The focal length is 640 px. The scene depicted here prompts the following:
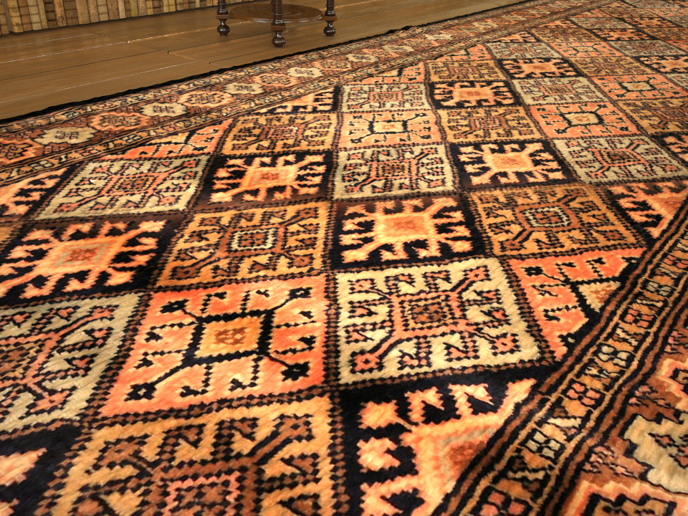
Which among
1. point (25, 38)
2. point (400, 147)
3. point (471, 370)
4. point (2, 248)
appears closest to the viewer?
point (471, 370)

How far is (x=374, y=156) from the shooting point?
371 centimetres

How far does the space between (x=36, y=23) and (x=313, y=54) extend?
9.31 feet

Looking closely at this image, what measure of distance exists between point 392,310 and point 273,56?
13.6ft

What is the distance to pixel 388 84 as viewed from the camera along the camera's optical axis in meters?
5.09

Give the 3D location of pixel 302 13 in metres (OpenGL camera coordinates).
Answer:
(-0.43, 2.52, -6.58)

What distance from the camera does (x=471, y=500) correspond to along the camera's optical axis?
1627 mm

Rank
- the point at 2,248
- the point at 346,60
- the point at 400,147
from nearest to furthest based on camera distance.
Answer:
the point at 2,248, the point at 400,147, the point at 346,60

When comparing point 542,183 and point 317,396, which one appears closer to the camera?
point 317,396

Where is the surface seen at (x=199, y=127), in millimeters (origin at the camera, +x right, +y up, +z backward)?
(-919, 832, -4057)

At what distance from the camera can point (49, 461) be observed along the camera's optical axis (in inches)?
66.4

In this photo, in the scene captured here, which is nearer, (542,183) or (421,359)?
(421,359)

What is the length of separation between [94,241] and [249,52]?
12.3 ft

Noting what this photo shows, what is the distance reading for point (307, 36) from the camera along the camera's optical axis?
6.72m

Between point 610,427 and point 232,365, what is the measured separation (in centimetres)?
118

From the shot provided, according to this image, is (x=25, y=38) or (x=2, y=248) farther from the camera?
(x=25, y=38)

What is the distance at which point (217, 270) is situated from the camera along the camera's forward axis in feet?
8.40

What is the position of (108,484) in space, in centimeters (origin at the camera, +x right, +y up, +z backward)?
(-61, -58, -163)

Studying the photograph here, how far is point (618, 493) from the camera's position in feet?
5.46

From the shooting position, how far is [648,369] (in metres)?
2.11

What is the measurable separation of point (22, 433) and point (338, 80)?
3960 mm

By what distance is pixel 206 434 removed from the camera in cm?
179

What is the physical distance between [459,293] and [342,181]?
1153 millimetres
